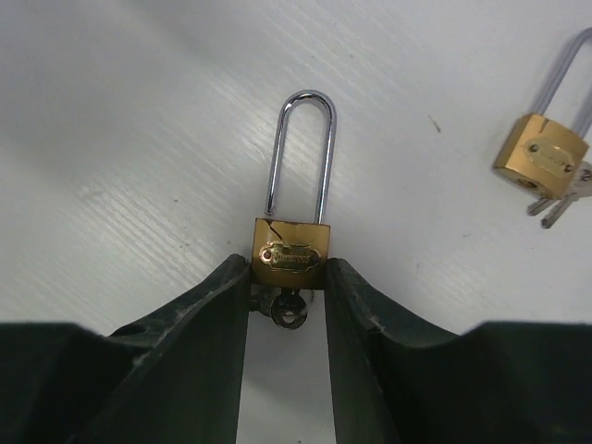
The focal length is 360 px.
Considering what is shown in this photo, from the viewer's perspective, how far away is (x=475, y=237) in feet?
0.530

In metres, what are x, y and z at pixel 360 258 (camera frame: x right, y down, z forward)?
(0.029, 0.017, 0.159)

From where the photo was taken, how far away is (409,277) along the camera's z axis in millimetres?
161

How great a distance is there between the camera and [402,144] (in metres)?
0.156

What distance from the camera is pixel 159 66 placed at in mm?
147

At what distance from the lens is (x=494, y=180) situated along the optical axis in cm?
16.0

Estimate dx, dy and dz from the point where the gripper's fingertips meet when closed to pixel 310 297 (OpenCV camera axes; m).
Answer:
(0.010, 0.015, 0.008)

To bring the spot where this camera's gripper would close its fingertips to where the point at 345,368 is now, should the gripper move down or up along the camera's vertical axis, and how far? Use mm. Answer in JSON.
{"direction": "down", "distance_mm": 20}

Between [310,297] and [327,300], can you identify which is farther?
[310,297]

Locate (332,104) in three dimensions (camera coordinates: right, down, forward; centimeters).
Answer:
(1.6, -4.8, 15.2)

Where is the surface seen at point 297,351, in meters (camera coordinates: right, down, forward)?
(0.002, 0.058, 0.161)

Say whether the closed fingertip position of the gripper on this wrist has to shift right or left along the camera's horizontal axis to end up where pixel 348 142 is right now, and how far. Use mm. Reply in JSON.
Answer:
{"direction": "right", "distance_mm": 26}

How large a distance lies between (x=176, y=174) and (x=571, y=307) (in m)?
0.189

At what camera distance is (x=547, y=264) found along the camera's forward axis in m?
0.165

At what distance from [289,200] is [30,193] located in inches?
4.23

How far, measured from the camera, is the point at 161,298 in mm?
155

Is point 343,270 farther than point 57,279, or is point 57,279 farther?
point 57,279

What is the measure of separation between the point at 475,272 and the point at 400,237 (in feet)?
0.129

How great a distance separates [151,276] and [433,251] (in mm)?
123

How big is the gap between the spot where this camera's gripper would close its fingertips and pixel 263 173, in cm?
3.9

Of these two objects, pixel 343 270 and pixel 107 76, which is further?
pixel 107 76

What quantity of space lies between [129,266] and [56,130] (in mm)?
63

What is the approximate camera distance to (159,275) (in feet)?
0.505

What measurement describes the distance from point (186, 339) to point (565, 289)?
17.8 centimetres

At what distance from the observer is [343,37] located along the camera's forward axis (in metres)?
0.151
